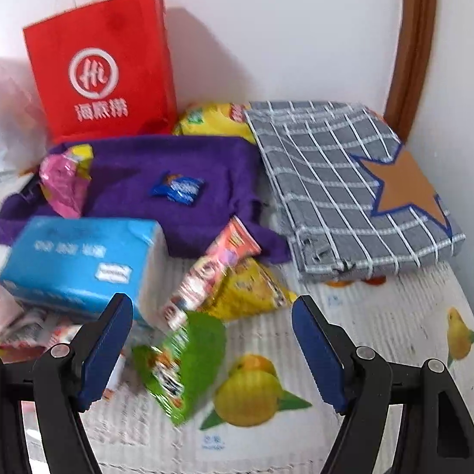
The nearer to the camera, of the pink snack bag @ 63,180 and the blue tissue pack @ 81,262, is the blue tissue pack.
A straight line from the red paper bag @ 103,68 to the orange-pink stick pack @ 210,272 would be 33.5 cm long.
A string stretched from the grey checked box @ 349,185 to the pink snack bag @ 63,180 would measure 37.9 cm.
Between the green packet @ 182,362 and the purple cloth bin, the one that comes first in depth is the green packet.
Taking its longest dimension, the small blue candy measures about 5.7 cm.
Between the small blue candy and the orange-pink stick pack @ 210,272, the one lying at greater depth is the small blue candy.
